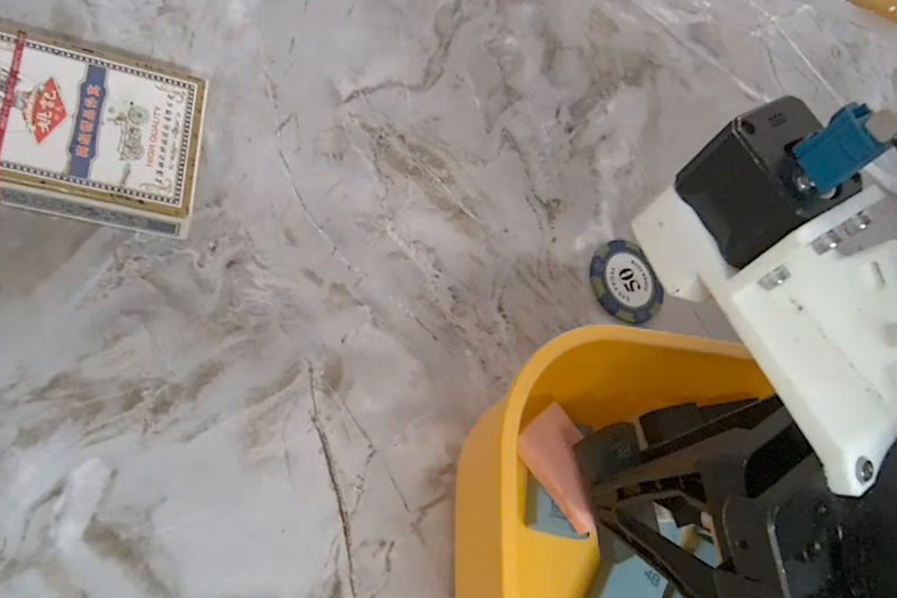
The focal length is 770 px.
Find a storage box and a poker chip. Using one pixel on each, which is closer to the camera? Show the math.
Storage box: at (71, 129), depth ≈ 28.3 cm
Poker chip: at (627, 287), depth ≈ 36.5 cm
Compare the depths: 28.3 < 36.5
Answer: storage box
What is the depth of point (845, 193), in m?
0.205
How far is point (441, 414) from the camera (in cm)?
31.8
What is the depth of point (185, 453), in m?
0.280
